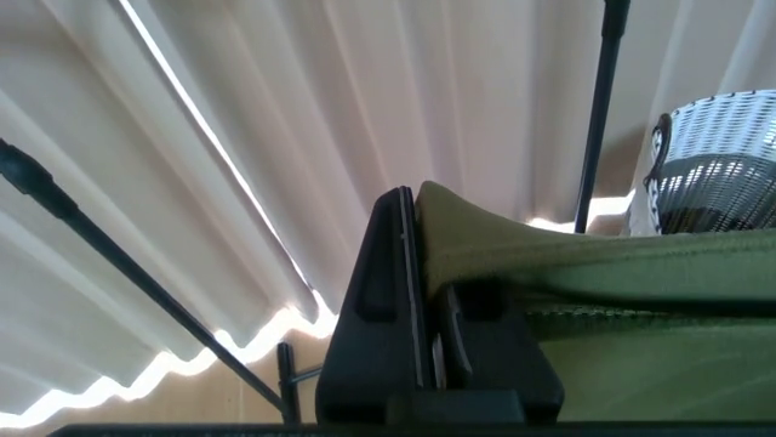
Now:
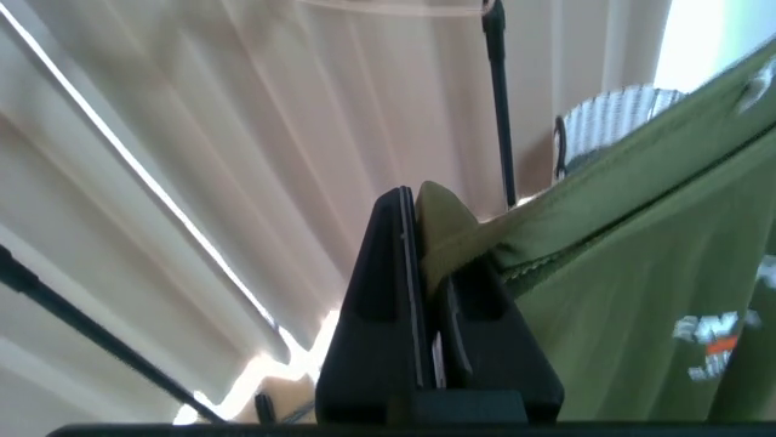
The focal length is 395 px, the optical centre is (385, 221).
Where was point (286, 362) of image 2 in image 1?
[313, 321]
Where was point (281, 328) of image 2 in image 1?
[314, 288]
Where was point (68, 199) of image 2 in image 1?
[119, 124]
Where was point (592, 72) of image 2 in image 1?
[715, 65]
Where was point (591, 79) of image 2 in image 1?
[709, 75]
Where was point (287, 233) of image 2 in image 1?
[333, 194]
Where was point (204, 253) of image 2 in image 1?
[246, 199]
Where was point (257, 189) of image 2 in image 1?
[309, 143]
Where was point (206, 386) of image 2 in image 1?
[232, 327]
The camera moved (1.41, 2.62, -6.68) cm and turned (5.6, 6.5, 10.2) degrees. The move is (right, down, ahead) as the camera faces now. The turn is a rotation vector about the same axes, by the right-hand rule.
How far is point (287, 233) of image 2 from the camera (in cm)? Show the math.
Same point in image 1: (333, 194)
Lens distortion: small
With the camera's turn undone = (333, 194) rotated by (-5.6, -6.5, -10.2) degrees = (286, 246)
Shift in y = 246 − 233 = 13 px
Pixels from centre = 246 − 221 = 25 px
Depth = (focal length × move down − pixels from centre × move ahead) / shift = (395 × 2.62 − 25 × (-6.68)) / 13 = (1034.9 − (-167)) / 13 = 1201.9 / 13 = 92.5 cm
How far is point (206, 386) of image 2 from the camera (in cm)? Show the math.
Same point in image 1: (232, 327)
Lens distortion: small
With the camera's turn undone = (232, 327) rotated by (-5.6, -6.5, -10.2) degrees = (199, 408)
Shift in y = 408 − 386 = 22 px
Pixels from centre = 408 − 221 = 187 px
Depth = (focal length × move down − pixels from centre × move ahead) / shift = (395 × 2.62 − 187 × (-6.68)) / 22 = (1034.9 − (-1249.16)) / 22 = 2284.06 / 22 = 103.8 cm
